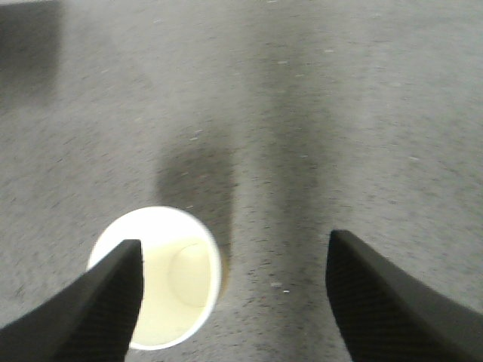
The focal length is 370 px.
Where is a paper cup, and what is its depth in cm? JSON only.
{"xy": [182, 267], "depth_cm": 36.8}
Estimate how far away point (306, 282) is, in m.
0.35
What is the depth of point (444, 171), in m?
0.36
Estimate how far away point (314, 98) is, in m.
0.41
